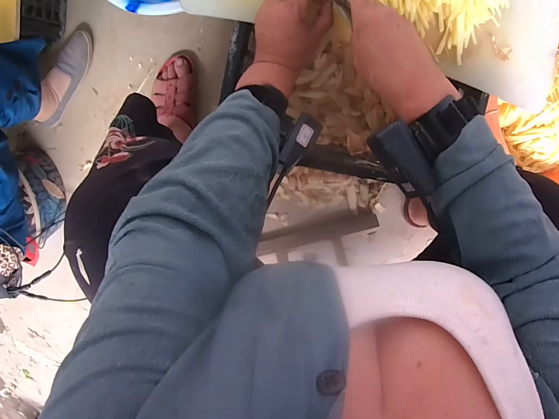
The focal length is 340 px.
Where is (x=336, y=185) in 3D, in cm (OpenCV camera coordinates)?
(12.5, -5.3, 72.1)

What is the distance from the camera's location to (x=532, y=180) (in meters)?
0.287

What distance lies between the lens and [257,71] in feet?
1.127

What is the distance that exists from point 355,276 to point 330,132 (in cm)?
35.7

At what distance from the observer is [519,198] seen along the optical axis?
0.230 m

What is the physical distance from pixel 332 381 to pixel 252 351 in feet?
0.138

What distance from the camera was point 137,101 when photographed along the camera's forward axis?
44.8 centimetres

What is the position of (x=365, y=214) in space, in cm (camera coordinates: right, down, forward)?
(19.8, 1.2, 74.9)

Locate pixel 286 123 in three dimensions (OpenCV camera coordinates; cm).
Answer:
(0.6, -9.2, 34.9)

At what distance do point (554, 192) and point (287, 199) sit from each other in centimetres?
54.1

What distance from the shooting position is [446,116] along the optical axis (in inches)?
9.60

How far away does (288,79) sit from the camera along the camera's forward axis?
0.353m

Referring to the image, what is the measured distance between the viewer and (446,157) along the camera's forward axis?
25.6 centimetres

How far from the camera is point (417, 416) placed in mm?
150

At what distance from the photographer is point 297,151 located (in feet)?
1.146

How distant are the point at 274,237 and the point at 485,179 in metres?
0.560
